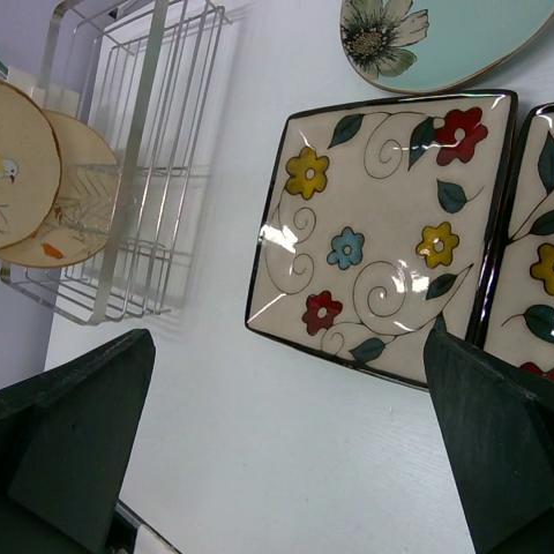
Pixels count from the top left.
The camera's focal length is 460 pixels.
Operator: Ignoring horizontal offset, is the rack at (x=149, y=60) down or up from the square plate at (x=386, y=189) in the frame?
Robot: up
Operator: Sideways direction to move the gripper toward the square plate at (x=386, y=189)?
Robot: right
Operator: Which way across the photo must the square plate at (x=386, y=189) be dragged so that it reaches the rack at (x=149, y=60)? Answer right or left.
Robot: left
